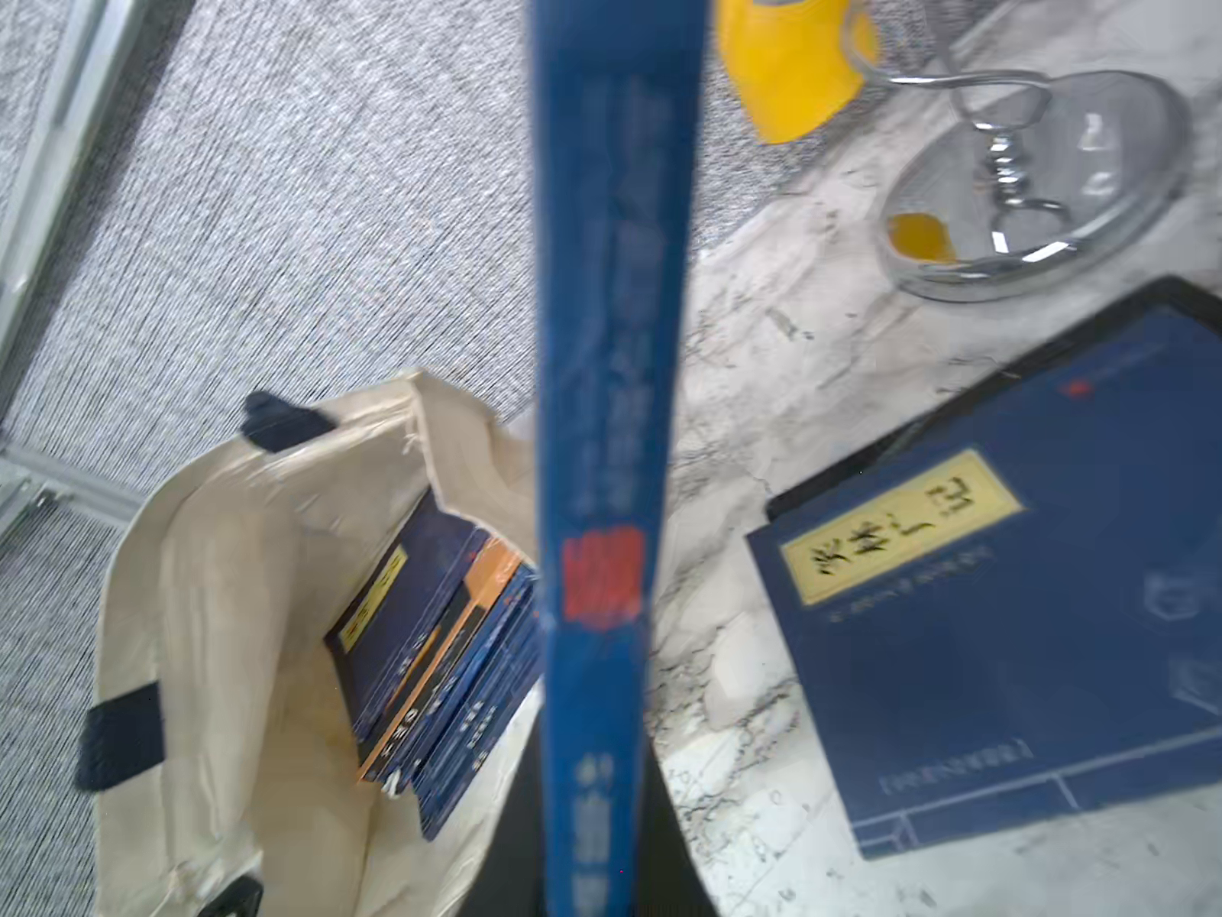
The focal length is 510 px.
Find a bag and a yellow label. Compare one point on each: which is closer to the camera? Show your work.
Bag: at (237, 807), depth ≈ 30.2 cm
Yellow label: at (955, 498), depth ≈ 20.9 cm
Compare the depths: 20.9 < 30.2
Closer to the camera: yellow label
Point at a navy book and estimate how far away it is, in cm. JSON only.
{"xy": [1052, 584], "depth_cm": 17.5}
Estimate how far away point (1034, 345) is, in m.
0.27
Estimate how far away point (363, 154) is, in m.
0.46
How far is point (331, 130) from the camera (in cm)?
44.2
